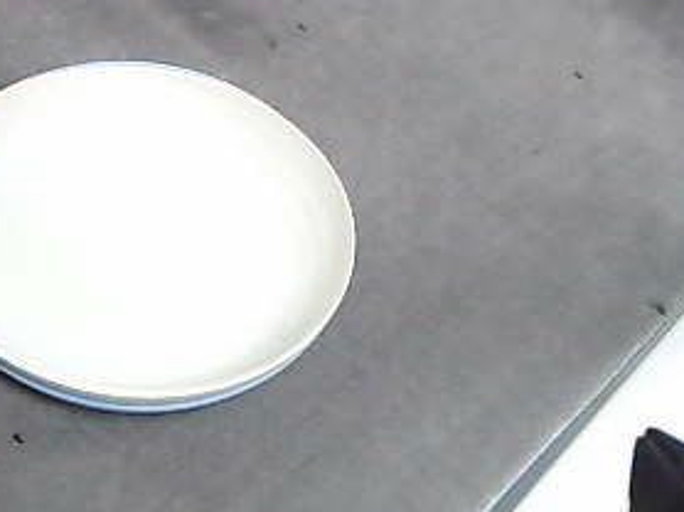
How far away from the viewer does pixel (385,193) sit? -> 58.4 cm
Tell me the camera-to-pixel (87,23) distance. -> 60.8 cm
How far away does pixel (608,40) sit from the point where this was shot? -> 69.6 cm
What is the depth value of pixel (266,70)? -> 61.5 cm
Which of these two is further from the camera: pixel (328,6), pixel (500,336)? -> pixel (328,6)
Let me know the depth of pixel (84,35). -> 60.1 cm
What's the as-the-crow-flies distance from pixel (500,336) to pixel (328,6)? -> 23.1 cm
